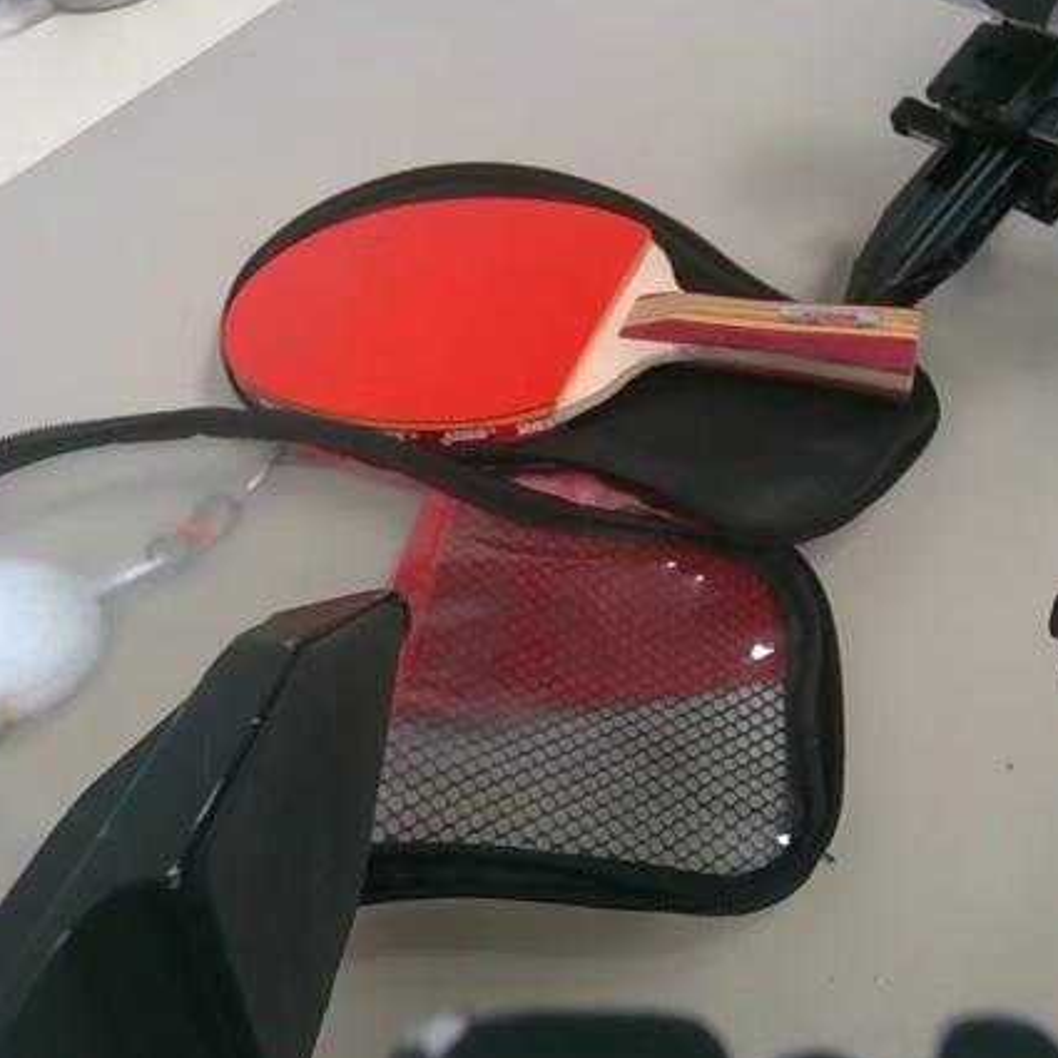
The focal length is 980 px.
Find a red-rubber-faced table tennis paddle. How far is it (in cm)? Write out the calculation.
Position in the image: (446, 322)
Endpoints: (225, 321), (917, 321)
Apparent size = 917 - 225 = 692 px
Real size ≈ 24.5 cm
Depth = focal length · real size / apparent size = 980 · 24.5 / 692 = 34.7 cm
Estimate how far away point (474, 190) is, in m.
0.414
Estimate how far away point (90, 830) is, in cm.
6.1
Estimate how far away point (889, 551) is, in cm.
28.8
